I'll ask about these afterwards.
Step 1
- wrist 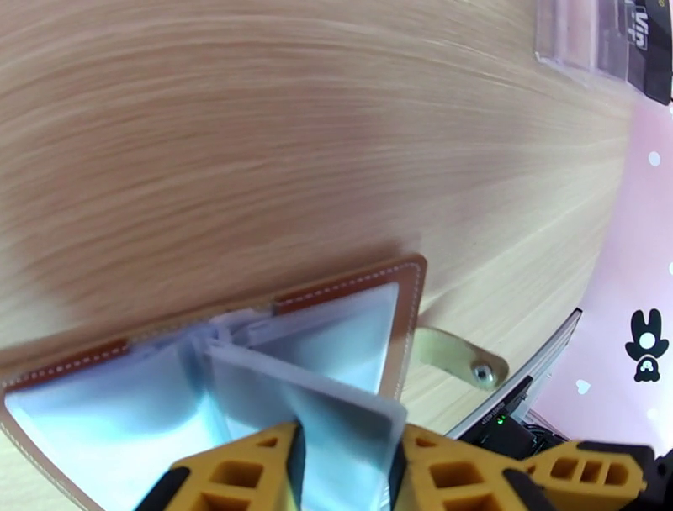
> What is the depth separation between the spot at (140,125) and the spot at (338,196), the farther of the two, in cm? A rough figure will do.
Roughly 4 cm
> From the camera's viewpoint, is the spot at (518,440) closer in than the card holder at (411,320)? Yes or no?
No
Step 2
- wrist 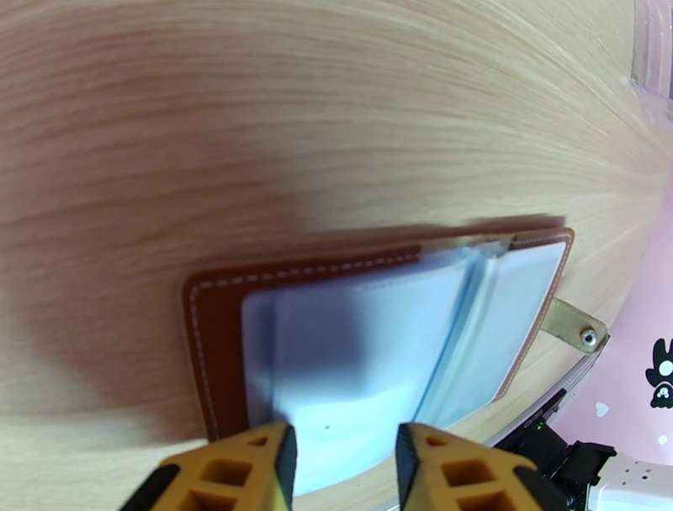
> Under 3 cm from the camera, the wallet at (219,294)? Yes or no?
No
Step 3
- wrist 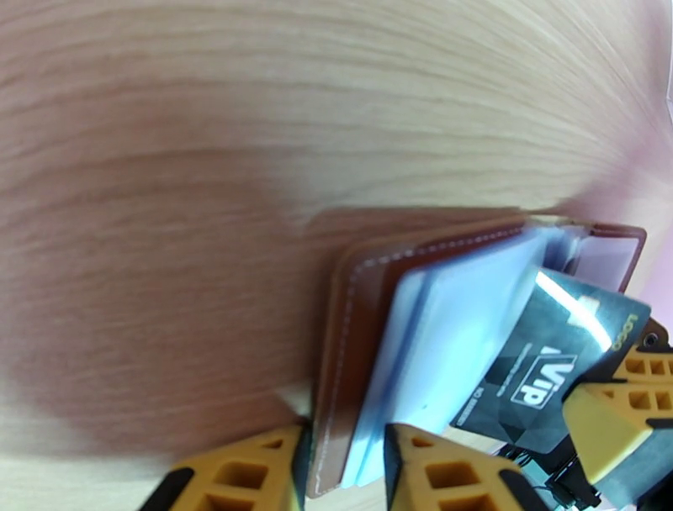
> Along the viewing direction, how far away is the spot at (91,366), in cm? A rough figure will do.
Roughly 5 cm
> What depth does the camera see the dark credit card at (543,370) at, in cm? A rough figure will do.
Roughly 11 cm
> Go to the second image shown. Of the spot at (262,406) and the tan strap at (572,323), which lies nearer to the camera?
The spot at (262,406)
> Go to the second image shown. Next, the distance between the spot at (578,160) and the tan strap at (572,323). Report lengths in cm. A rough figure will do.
Roughly 9 cm
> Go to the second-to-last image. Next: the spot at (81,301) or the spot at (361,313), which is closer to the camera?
The spot at (81,301)
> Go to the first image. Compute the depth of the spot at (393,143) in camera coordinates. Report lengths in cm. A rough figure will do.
Roughly 10 cm
